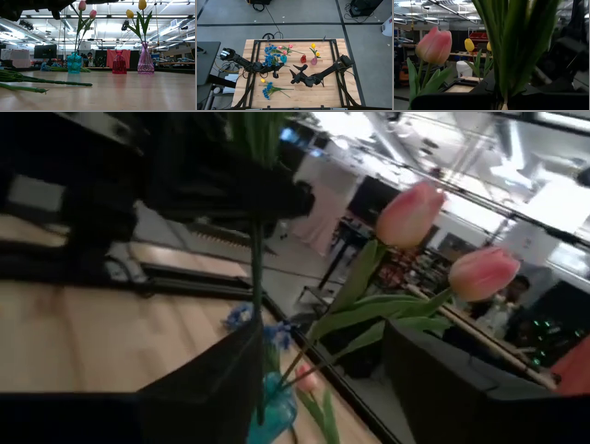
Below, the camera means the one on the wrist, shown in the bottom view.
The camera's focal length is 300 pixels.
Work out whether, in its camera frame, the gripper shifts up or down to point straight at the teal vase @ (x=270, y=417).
down
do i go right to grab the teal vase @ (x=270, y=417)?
no
